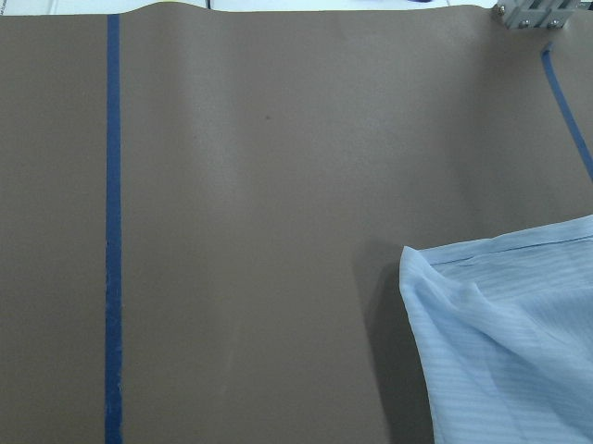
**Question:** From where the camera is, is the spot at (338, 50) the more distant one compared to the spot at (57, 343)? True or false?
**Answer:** true

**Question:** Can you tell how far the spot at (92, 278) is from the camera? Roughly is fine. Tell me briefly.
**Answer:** Roughly 290 millimetres.

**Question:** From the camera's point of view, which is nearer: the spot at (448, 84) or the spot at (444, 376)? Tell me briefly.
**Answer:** The spot at (444, 376) is closest.

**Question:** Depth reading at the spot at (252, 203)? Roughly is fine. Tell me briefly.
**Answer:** Depth: 325 millimetres.

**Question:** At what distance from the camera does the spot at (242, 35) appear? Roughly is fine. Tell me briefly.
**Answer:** That's 384 millimetres.

